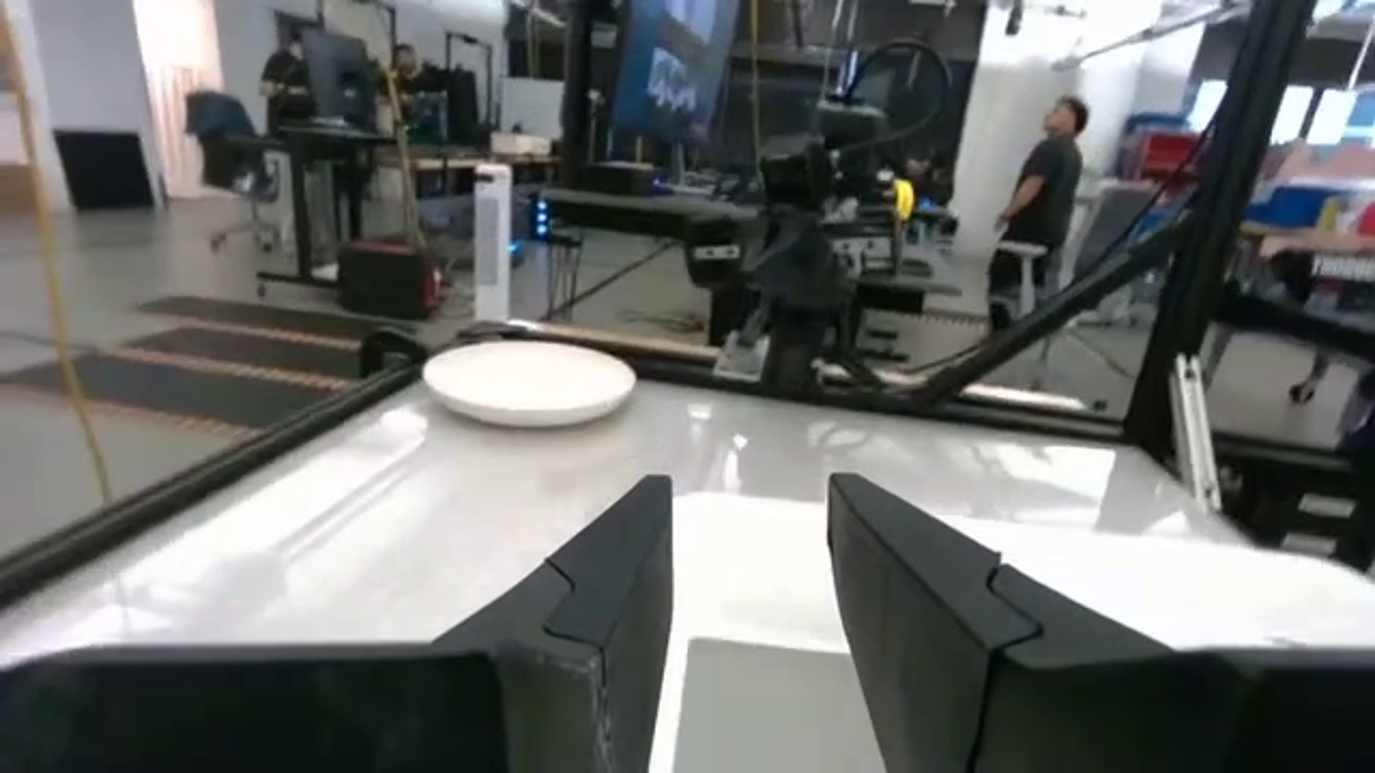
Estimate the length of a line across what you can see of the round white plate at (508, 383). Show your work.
True size: about 19.0 cm
Edge pixels: (426, 384), (634, 384)
Apparent size = 634 - 426 = 208 px
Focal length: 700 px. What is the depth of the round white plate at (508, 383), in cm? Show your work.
Distance = focal length * true size / apparent size = 700 * 19.0 / 208 = 63.9 cm
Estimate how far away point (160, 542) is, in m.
0.407
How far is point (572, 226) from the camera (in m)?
1.369
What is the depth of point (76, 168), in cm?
479.9
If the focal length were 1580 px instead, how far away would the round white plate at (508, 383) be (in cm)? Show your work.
Distance = focal length * true size / apparent size = 1580 * 19.0 / 208 = 144.3 cm
